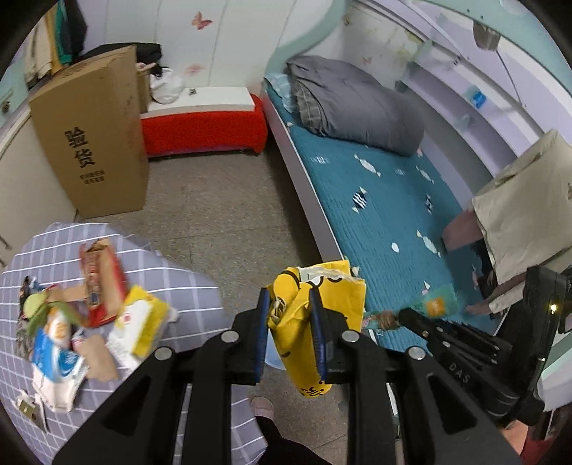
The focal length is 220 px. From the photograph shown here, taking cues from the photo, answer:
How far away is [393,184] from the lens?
3.394 feet

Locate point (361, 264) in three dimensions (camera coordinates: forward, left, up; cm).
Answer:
(71.6, -25.1, -8.7)

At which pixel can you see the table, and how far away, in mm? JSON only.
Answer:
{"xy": [186, 286], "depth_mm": 276}

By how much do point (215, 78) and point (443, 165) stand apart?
1769mm

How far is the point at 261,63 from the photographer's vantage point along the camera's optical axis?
1.121 metres

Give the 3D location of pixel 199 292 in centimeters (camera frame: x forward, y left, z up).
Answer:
(27.9, 12.1, -7.4)

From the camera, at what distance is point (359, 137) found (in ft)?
3.504

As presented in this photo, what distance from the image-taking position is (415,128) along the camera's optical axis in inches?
42.30

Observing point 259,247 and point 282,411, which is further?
point 259,247

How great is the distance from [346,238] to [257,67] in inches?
50.47

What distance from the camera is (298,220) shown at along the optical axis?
4.190 feet

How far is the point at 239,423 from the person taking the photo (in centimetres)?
20.0

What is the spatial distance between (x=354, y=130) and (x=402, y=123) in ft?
1.109

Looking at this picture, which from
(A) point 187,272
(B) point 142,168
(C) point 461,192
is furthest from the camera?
(C) point 461,192

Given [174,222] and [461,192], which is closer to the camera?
[174,222]

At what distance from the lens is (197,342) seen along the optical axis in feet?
0.784

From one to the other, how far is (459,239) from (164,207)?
1.503 metres

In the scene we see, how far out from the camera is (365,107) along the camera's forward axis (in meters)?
0.945
